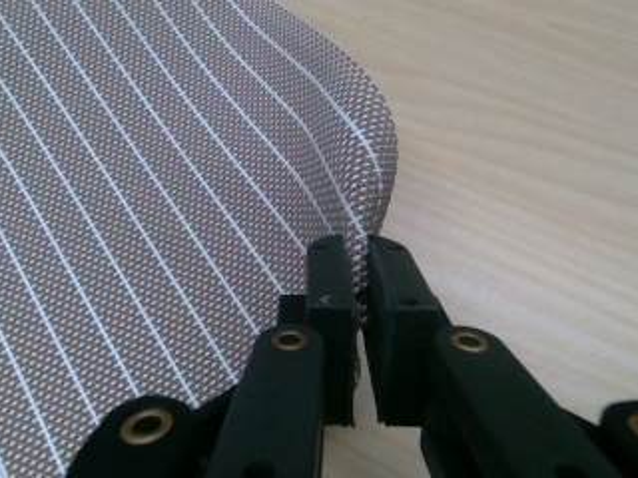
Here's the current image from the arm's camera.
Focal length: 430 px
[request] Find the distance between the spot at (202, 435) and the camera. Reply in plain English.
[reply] Maybe 0.06m.
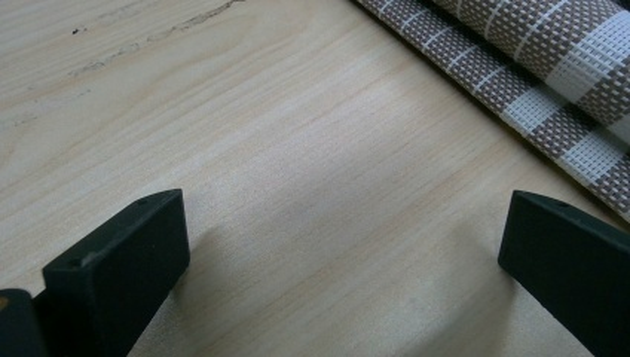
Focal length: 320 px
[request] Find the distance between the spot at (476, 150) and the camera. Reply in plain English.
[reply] Maybe 0.11m.
